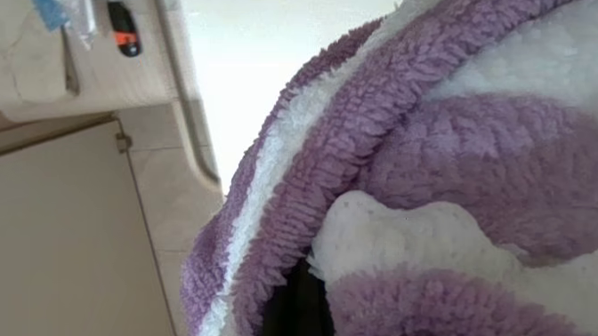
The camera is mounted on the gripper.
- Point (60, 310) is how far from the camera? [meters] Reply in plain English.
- That's 1.4 metres.
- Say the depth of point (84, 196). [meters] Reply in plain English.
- 1.5 metres.
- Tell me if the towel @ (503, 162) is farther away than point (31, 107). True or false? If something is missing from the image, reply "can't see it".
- False.
